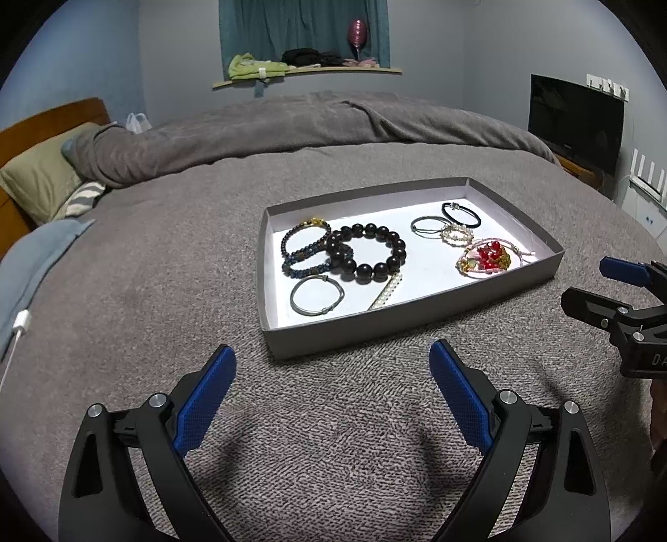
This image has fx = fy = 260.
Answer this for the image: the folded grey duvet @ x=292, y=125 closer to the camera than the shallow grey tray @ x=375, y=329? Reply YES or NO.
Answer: NO.
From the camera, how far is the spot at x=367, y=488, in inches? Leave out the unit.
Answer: 3.9
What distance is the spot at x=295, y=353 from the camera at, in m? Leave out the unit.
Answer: 0.170
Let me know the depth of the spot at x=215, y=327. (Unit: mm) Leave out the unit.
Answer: 197
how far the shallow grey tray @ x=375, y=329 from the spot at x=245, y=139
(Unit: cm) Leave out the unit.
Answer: 66.3
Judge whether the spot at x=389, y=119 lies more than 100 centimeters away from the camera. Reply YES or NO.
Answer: NO.
